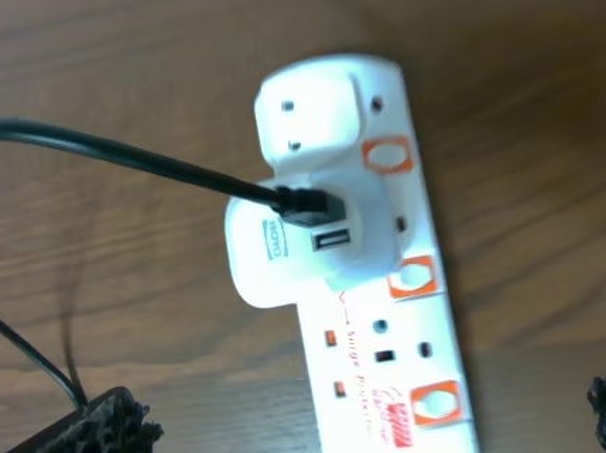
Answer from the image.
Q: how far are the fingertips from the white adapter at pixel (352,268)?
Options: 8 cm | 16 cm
8 cm

